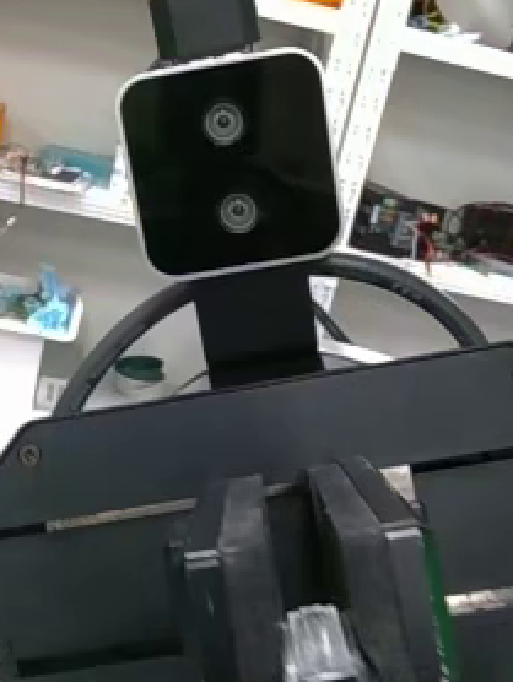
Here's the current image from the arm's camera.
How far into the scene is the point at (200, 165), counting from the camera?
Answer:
0.7 ft
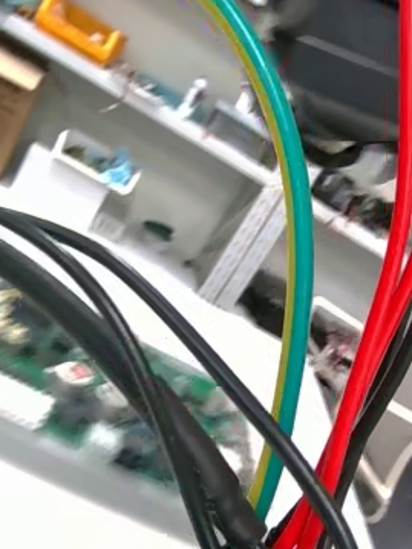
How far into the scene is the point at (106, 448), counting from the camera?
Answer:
0.9 ft
